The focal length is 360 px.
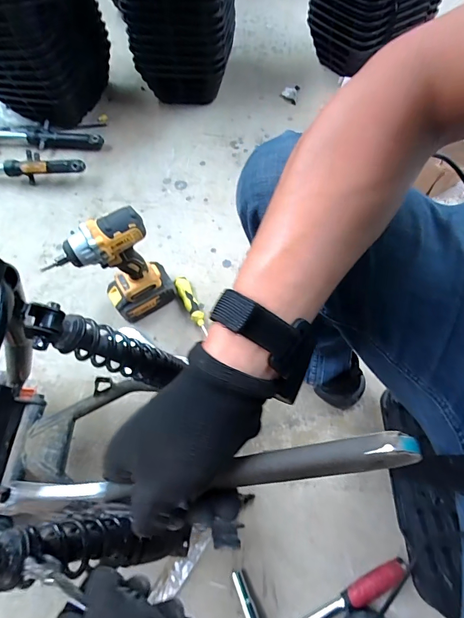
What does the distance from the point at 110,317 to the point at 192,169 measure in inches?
18.18

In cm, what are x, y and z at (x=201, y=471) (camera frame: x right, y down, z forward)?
(-1.6, 8.6, 20.2)

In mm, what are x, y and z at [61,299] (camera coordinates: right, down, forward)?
(-378, -27, 794)

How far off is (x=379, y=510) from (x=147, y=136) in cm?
104.6

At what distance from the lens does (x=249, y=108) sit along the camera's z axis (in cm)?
102.3

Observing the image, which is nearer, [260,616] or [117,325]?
[260,616]

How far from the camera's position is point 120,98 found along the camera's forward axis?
1.133 metres

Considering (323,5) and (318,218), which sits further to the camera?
(323,5)

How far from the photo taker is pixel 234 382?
0.201m

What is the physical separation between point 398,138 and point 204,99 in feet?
3.280

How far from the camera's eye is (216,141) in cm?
97.9

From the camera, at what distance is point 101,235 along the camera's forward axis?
0.533 m

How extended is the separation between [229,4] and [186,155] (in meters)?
0.413

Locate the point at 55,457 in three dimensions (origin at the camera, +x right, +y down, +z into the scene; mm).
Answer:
(-253, 209, 535)

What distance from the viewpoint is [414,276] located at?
29.3 centimetres

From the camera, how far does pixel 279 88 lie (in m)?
1.067

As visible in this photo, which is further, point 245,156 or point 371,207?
point 245,156

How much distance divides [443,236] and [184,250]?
24.07 inches

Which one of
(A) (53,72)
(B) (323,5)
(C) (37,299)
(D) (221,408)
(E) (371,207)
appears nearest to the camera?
(D) (221,408)

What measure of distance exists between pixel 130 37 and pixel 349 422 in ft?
3.482

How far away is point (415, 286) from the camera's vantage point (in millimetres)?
297

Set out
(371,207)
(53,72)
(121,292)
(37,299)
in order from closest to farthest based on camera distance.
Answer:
1. (371,207)
2. (121,292)
3. (37,299)
4. (53,72)

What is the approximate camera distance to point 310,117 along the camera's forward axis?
1.021m
